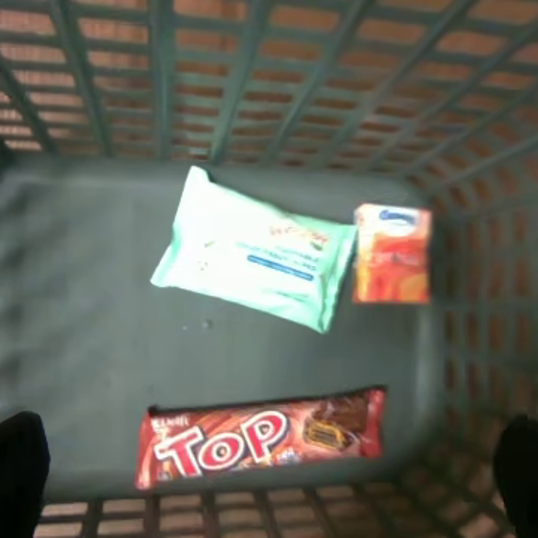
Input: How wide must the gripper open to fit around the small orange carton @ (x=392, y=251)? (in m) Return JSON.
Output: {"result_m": 0.055}
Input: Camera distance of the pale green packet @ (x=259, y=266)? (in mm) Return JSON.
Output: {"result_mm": 343}
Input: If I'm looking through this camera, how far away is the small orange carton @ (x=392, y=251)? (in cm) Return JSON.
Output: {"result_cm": 36.1}
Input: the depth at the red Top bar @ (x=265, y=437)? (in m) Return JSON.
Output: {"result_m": 0.339}
